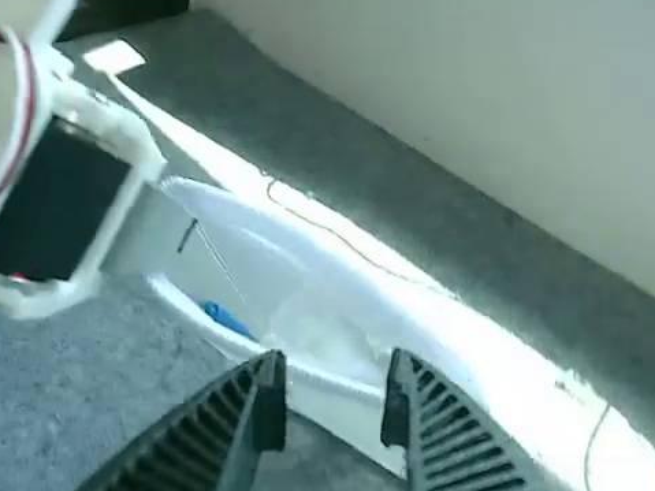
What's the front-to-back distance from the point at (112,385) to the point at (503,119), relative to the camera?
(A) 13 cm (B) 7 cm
(A)
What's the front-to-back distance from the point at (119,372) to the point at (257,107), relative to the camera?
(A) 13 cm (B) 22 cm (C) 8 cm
(B)
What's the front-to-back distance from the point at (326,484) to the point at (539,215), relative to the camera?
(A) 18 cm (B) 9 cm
(A)
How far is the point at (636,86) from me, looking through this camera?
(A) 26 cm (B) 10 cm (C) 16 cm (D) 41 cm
(D)
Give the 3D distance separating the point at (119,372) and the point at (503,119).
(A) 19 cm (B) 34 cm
(B)
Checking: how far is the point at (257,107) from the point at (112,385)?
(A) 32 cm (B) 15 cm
(A)
